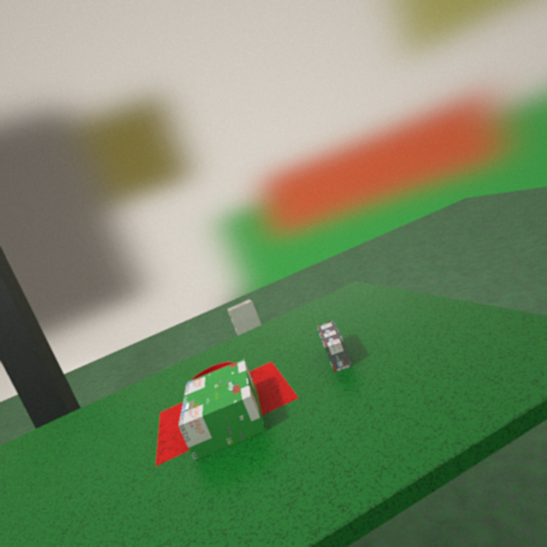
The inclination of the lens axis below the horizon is 10 degrees.
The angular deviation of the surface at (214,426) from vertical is 0 degrees.
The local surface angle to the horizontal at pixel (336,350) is 89 degrees.
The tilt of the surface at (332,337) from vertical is 90 degrees.
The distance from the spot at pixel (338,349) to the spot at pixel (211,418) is 276 millimetres.
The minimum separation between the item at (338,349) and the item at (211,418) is 157 millimetres.
